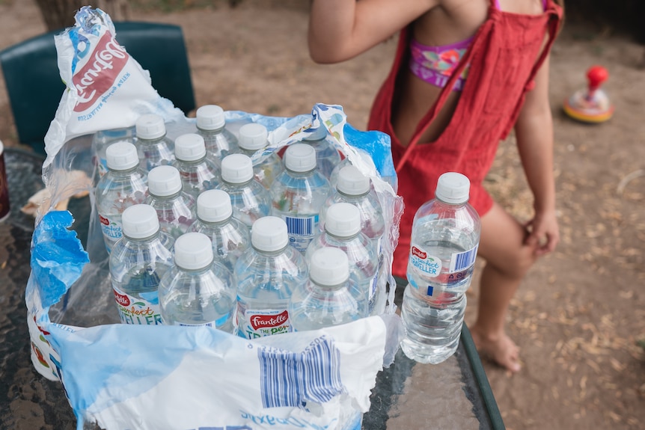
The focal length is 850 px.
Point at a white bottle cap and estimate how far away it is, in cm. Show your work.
Pixel: (329, 266)
Edge pixels: (309, 268), (349, 265)
Span in the image = sqrt((349 - 309)**2 + (268 - 265)**2) = 40 px
True span ~ 3.1 cm
Distance = focal length * true span / span in the image = 850 * 3.1 / 40 = 65.9 cm
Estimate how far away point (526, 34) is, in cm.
88.9
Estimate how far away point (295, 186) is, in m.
0.767
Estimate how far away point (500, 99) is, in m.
0.919
